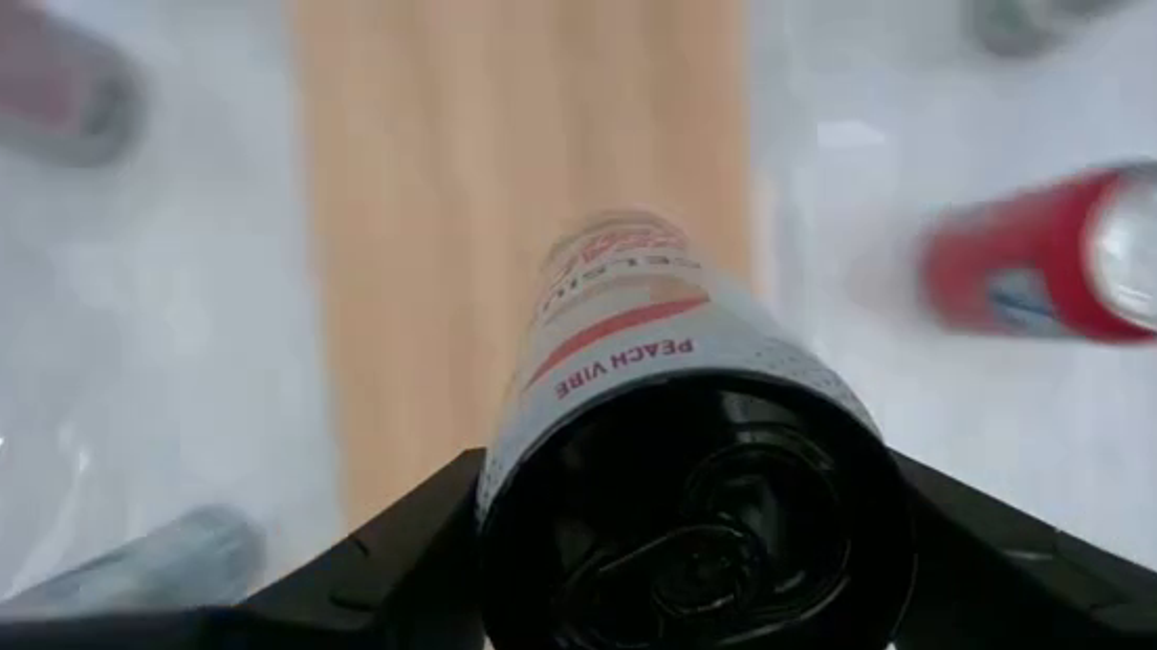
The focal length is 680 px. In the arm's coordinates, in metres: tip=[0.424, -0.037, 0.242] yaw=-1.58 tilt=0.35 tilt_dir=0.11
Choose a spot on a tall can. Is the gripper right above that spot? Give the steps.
Tall can: pixel (696, 537)
Spot straight below the gripper: (684, 492)
Error right in the image ~ 0.000 m
Error up in the image ~ -0.001 m
Image right, in the arm's axes = (cos(yaw), sin(yaw)) = (cos(-1.58), sin(-1.58)) = (-0.009, -1.000)
Image up, in the arm's axes = (-sin(yaw), cos(yaw)) = (1.000, -0.009)
Move = error right * image right + error up * image up = 0.000 * (-0.009, -1.000) + (-0.001) * (1.000, -0.009) = (-0.001, 0.000) m
Target = tip + move = (0.424, -0.037) + (-0.001, 0.000) = (0.423, -0.037) m
Distance to move = sqrt((-0.001)**2 + 0.000**2) = 0.001 m
Lined up (within 0.02 m)? 0.001 < 0.02, so yes
